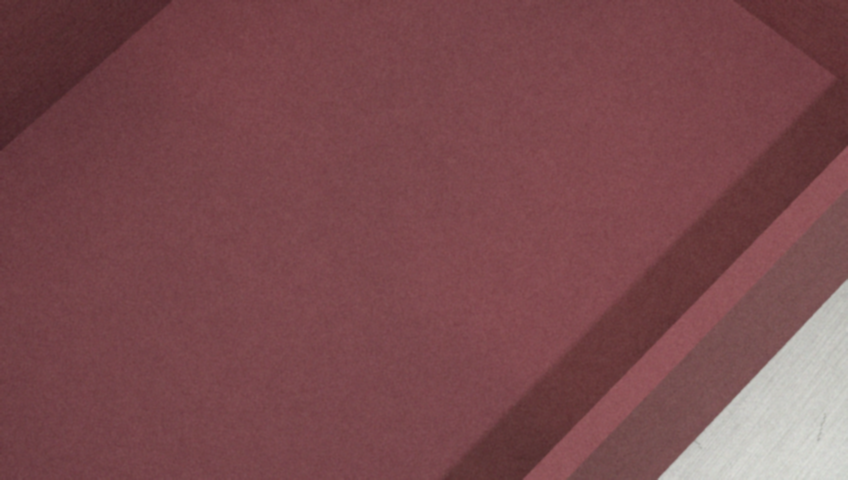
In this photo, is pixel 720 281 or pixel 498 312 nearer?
pixel 720 281

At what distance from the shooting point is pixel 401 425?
1.987 feet

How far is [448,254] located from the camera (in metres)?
0.626

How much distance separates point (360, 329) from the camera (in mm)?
617

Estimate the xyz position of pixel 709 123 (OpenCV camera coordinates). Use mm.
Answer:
(70, -28, 644)

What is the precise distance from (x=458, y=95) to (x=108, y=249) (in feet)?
0.308

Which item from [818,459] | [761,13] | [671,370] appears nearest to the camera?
[671,370]

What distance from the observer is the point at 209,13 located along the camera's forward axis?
2.155 feet

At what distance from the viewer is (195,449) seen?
0.602 m

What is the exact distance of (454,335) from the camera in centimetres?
61.6

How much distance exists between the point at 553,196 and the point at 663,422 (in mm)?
85

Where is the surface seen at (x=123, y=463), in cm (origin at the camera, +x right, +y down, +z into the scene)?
(-6.8, 5.1, 60.1)

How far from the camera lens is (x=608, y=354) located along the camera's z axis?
615 millimetres

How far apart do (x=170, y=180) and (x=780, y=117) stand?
0.149 m

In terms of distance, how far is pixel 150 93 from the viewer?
0.646 metres

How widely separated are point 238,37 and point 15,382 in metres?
0.106

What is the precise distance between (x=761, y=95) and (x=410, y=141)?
0.087m

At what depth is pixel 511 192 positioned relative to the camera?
0.634 meters

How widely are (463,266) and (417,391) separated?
34 millimetres

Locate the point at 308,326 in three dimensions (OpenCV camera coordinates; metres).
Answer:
(-0.027, 0.020, 0.617)

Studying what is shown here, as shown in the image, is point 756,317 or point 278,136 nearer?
point 756,317

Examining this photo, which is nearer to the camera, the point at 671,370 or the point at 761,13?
the point at 671,370

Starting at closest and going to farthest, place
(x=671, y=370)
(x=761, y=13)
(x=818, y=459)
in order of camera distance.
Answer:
(x=671, y=370) < (x=818, y=459) < (x=761, y=13)
